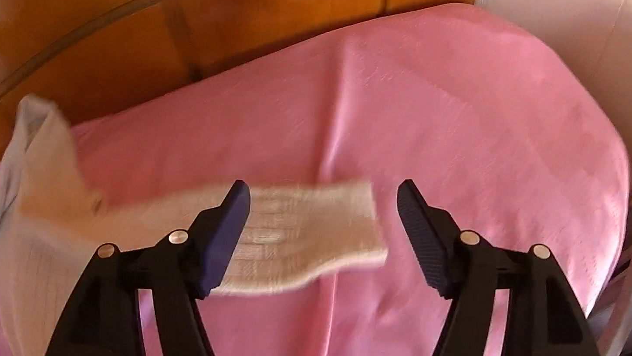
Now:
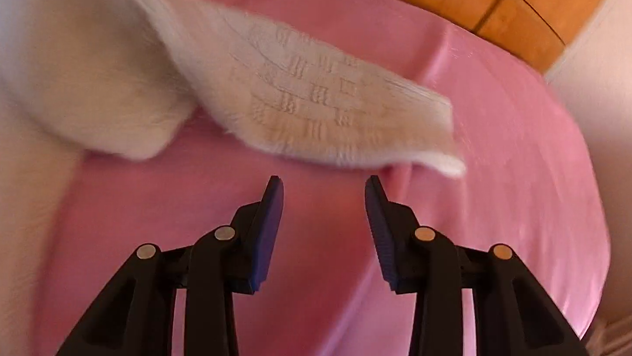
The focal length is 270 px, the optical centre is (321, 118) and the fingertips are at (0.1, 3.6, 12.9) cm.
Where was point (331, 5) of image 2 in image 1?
[226, 118]
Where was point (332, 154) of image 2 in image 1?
[264, 288]
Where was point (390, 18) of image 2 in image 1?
[284, 90]
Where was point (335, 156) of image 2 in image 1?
[266, 289]
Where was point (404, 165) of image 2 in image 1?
[330, 273]
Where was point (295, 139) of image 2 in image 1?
[234, 282]
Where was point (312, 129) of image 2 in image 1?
[246, 270]
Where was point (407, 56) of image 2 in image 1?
[309, 137]
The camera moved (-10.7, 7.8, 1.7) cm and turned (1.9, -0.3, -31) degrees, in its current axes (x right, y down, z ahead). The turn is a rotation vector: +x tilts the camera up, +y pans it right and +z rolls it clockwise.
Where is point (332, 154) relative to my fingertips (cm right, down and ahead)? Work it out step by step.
In image 1: (264, 288)
Lens distortion: too large to triangulate
Depth ≈ 15.7 cm
Right of the camera = (x - centre x) · depth / focal length = (332 - 321) · 15.7 / 270 = 0.6 cm
Down from the camera = (y - centre y) · depth / focal length = (154 - 118) · 15.7 / 270 = 2.1 cm
From the fingertips = (right, down, depth) - fingertips = (0.6, 2.1, 15.7) - (0.1, 3.6, 12.9) = (0.5, -1.5, 2.8) cm
Would the fingertips close on that exact spot? no
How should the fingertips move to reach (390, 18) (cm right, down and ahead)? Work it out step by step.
In image 1: (284, 90)
Lens distortion: small
Corrected for the turn = (284, 90) rotated by (-1.9, 0.3, 31) degrees = (303, 84)
Disparity in x = 303 - 390 = -87 px
Pixels from centre = 303 - 321 = -18 px
Depth = (focal length · move right - pixels from centre · move ahead) / disparity = (270 · (-10.7) - (-18) · 1.7) / (-87) = (-2889 - (-30.6)) / (-87) = -2858.4 / (-87) = 32.9 cm
Right of the camera ≈ 9.1 cm
Down from the camera ≈ -13.1 cm
From the fingertips = (right, down, depth) - fingertips = (9.1, -13.1, 32.9) - (0.1, 3.6, 12.9) = (9.0, -16.7, 20.0) cm
Would the fingertips close on that exact spot? no
